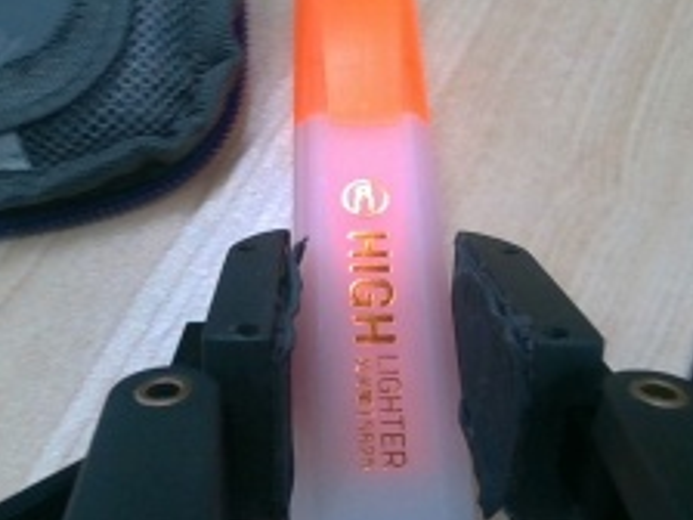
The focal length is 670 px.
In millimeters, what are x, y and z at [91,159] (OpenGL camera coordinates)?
(-44, 17, -116)

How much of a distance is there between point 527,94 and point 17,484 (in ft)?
0.387

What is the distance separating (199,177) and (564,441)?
0.081 meters

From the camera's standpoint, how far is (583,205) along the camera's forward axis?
5.08 inches

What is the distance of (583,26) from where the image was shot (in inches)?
5.85

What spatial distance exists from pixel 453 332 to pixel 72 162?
7.2 centimetres

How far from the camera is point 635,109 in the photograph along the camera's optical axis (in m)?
0.139

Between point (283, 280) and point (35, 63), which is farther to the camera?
point (35, 63)

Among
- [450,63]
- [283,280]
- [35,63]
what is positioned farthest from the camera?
[450,63]

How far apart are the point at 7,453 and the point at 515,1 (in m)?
0.134

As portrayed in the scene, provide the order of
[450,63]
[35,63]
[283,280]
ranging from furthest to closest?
[450,63] > [35,63] > [283,280]

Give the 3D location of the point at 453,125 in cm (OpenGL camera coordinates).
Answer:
(2.1, 2.6, -13.5)

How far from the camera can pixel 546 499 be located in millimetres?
79

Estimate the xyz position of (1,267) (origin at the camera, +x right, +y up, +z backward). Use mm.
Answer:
(-61, -1, -117)

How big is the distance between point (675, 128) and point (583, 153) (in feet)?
0.069

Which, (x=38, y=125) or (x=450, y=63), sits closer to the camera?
(x=38, y=125)

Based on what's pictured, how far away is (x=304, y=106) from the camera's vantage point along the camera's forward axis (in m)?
0.111

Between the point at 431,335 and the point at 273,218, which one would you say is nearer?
the point at 431,335

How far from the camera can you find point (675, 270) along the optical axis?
0.124 metres

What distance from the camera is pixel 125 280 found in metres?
0.117

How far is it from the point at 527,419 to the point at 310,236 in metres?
0.041

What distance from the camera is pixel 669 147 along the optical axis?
13.6cm

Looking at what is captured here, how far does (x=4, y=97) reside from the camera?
0.114 metres
